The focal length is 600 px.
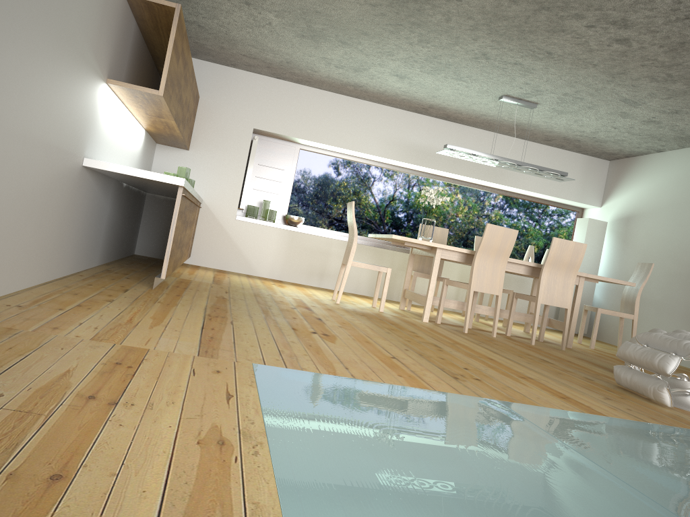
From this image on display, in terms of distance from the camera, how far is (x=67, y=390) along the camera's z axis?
1673 mm

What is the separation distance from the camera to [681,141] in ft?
22.0

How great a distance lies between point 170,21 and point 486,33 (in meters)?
2.45

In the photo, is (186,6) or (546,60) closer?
(546,60)

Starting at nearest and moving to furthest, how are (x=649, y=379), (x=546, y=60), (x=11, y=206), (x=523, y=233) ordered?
(x=11, y=206) → (x=649, y=379) → (x=546, y=60) → (x=523, y=233)

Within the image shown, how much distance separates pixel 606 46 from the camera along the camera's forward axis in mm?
4573

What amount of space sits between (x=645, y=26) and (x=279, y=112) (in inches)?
172

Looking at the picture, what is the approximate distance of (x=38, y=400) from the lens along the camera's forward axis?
1547 millimetres

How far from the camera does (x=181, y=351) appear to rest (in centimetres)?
243

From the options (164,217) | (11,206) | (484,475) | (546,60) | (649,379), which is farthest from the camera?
(164,217)

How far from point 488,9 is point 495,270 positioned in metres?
2.33

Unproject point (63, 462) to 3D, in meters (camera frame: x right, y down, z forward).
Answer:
(-0.58, 0.45, 1.22)

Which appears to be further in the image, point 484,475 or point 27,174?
point 27,174

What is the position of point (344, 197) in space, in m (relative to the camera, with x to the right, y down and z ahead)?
(0.00, -0.58, 8.03)

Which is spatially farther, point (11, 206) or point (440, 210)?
point (440, 210)

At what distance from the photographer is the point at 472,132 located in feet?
25.9

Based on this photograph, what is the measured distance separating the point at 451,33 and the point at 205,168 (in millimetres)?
3566

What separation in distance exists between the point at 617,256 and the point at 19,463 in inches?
307

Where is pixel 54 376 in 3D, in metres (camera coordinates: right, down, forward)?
(-0.86, 0.41, 1.78)

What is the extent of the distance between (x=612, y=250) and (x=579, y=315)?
0.97 meters

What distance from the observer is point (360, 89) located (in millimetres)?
7156

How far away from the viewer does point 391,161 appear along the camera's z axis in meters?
7.81

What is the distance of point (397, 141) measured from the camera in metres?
7.71
